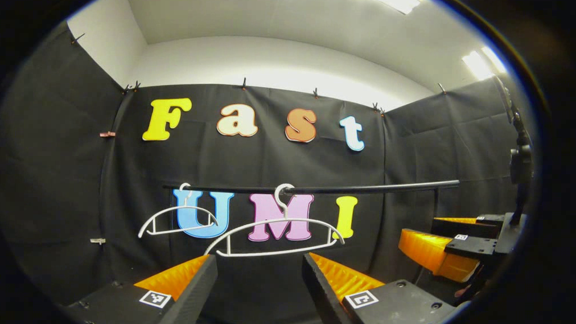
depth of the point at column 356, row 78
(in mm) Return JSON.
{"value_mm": 1747}
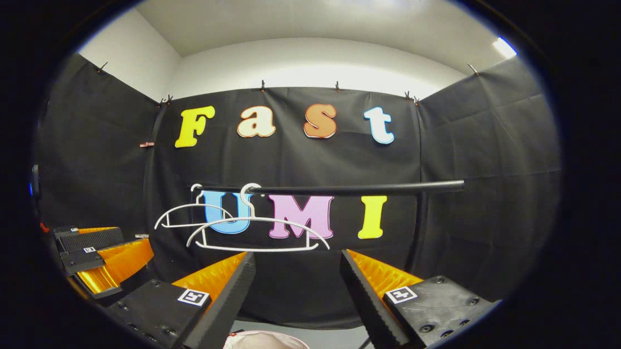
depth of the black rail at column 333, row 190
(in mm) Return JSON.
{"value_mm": 285}
